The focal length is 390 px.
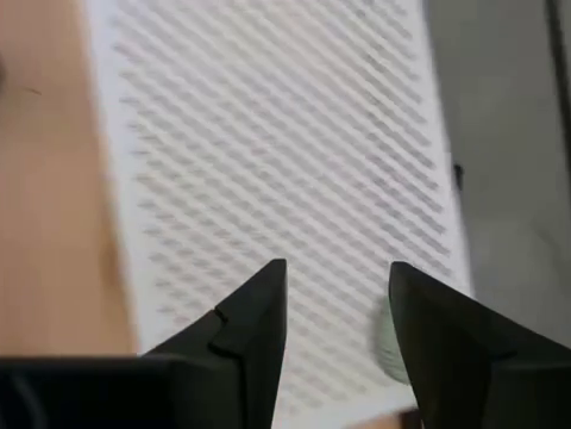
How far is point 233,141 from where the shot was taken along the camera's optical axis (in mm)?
247

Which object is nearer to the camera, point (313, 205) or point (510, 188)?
point (313, 205)

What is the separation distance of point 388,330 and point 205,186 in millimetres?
156

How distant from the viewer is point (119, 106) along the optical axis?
23.8 centimetres

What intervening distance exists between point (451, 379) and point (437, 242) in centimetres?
21.9

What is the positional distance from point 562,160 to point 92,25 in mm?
1752

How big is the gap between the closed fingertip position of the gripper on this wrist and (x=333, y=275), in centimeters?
15.1

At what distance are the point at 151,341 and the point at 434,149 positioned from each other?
0.228m

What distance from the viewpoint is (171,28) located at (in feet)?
0.798

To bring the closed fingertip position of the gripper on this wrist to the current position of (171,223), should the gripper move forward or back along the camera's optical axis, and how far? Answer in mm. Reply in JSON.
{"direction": "forward", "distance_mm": 130}

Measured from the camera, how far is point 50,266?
365 millimetres

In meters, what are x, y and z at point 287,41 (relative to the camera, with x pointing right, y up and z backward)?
(0.001, 0.115, -0.258)

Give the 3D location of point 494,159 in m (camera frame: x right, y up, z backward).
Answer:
(0.792, 0.210, -1.424)

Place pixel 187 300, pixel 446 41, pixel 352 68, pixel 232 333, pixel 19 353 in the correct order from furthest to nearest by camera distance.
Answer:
pixel 446 41 > pixel 19 353 > pixel 352 68 > pixel 187 300 > pixel 232 333

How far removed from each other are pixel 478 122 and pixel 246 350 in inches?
62.42

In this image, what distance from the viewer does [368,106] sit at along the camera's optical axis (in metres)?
0.267

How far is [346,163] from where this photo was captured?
262mm

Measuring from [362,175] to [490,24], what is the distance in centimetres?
157.4

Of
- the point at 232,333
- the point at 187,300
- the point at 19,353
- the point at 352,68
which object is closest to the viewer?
the point at 232,333

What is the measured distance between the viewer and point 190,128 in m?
0.243

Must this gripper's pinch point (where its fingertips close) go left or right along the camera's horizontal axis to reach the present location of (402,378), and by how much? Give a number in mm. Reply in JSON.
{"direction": "right", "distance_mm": 65}

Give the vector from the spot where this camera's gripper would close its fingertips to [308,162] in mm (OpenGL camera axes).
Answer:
(-1, 53, -148)

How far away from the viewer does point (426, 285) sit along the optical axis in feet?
0.287

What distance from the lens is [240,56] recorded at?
0.251 metres

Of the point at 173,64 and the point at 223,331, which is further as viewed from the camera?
the point at 173,64

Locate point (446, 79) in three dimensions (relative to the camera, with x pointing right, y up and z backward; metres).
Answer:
(0.597, 0.500, -1.398)

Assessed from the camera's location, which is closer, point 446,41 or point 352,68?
point 352,68
